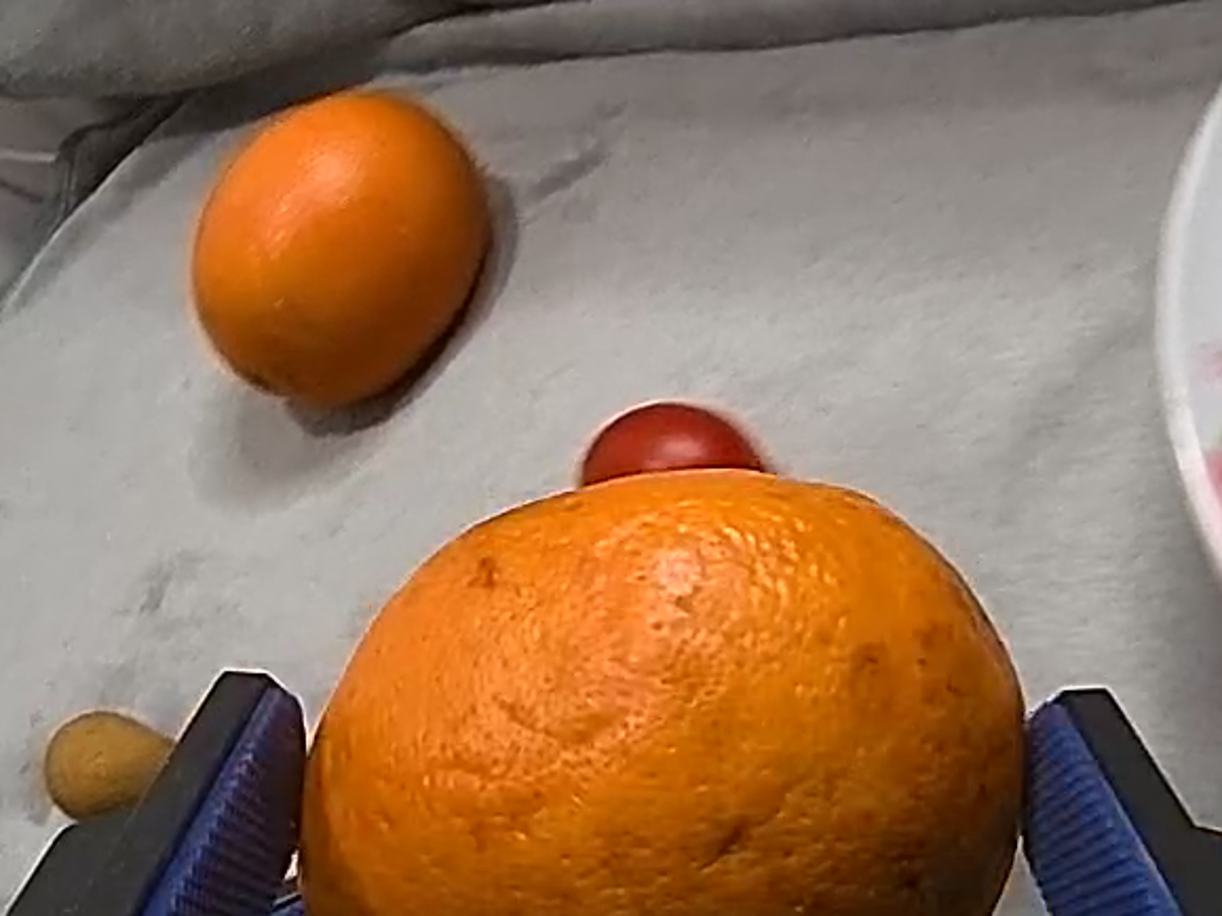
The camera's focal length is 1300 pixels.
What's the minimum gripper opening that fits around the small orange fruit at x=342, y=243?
0.064 m
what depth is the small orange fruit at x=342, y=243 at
0.271 m
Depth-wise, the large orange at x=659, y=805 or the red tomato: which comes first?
the large orange
